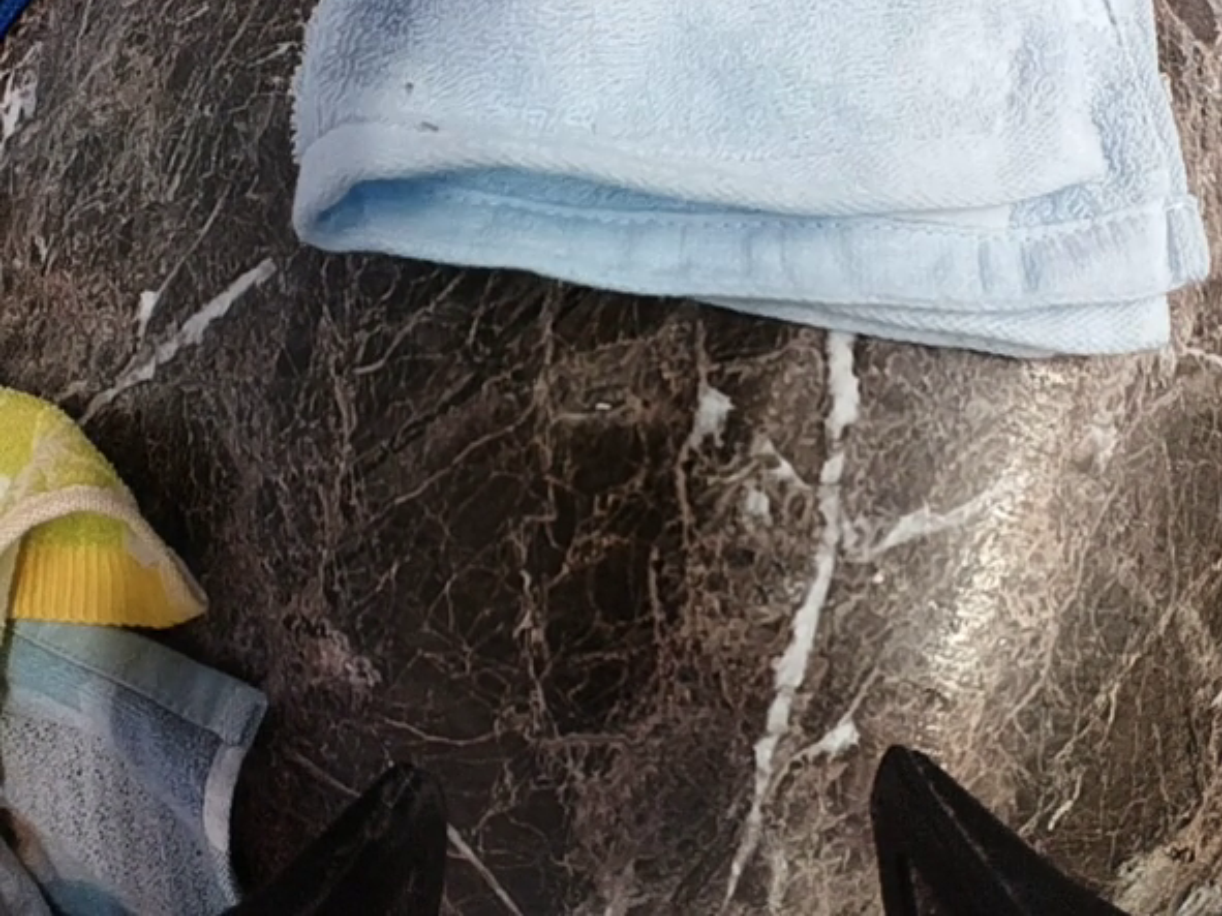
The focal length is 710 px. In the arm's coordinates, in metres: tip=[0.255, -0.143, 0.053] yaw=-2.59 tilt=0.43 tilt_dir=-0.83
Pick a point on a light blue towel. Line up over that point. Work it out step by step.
Light blue towel: at (865, 129)
Going straight down, the gripper lands at: (676, 696)
Error right in the picture ≈ 0.037 m
Error up in the picture ≈ 0.106 m
Picture right, in the arm's axes = (cos(yaw), sin(yaw)) = (cos(-2.59), sin(-2.59)) = (-0.852, -0.524)
Picture up, in the arm's axes = (-sin(yaw), cos(yaw)) = (0.524, -0.852)
Move = error right · picture right + error up · picture up = 0.037 · (-0.852, -0.524) + 0.106 · (0.524, -0.852) = (0.024, -0.110) m
Goal = tip + move = (0.255, -0.143) + (0.024, -0.110) = (0.279, -0.253) m
Length of the move = √(0.024² + (-0.110)²) = 0.113 m
Lined up to begin with (within 0.02 m)? 0.113 ≥ 0.02, so no
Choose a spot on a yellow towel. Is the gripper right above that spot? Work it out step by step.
Yellow towel: at (85, 559)
Going straight down, the gripper lands at: (676, 696)
Error right in the picture ≈ -0.145 m
Error up in the picture ≈ 0.022 m
Picture right, in the arm's axes = (cos(yaw), sin(yaw)) = (cos(-2.59), sin(-2.59)) = (-0.852, -0.524)
Picture up, in the arm's axes = (-sin(yaw), cos(yaw)) = (0.524, -0.852)
Move = error right · picture right + error up · picture up = -0.145 · (-0.852, -0.524) + 0.022 · (0.524, -0.852) = (0.135, 0.057) m
Goal = tip + move = (0.255, -0.143) + (0.135, 0.057) = (0.390, -0.086) m
Length of the move = √(0.135² + 0.057²) = 0.147 m
Lined up (within 0.02 m)? 0.147 ≥ 0.02, so no
